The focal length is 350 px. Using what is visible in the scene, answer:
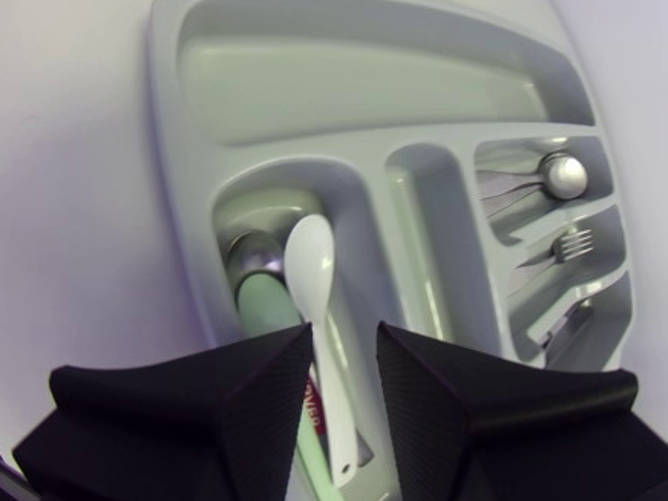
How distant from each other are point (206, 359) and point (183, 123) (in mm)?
79

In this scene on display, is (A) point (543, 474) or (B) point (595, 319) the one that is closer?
(A) point (543, 474)

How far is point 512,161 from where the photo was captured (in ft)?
0.78

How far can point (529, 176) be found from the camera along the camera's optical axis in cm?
24.6

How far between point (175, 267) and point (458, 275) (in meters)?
0.13

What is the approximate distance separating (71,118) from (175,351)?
0.11 meters

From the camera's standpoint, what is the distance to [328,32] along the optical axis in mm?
160

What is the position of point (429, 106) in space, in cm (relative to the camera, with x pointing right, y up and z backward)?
(6.1, 9.3, -20.5)

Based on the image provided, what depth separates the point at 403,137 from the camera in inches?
5.30

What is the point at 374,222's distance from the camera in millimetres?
127

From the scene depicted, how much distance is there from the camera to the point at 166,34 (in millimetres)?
102

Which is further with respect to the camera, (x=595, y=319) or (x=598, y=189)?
(x=595, y=319)

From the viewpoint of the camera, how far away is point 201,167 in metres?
0.10

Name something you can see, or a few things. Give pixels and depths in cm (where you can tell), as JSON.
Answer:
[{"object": "green-handled spoon", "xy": [256, 281], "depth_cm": 12.6}, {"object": "metal spoon", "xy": [563, 173], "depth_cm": 25.5}, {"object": "fork", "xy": [570, 245], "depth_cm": 26.9}, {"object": "white spoon", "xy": [320, 327]}]

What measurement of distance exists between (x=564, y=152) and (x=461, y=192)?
0.21 meters

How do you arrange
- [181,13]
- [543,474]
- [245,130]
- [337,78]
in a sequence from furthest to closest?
[337,78]
[245,130]
[181,13]
[543,474]

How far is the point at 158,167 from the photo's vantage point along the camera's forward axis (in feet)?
0.42

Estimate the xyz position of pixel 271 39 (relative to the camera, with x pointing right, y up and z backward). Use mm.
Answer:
(-32, 105, -150)
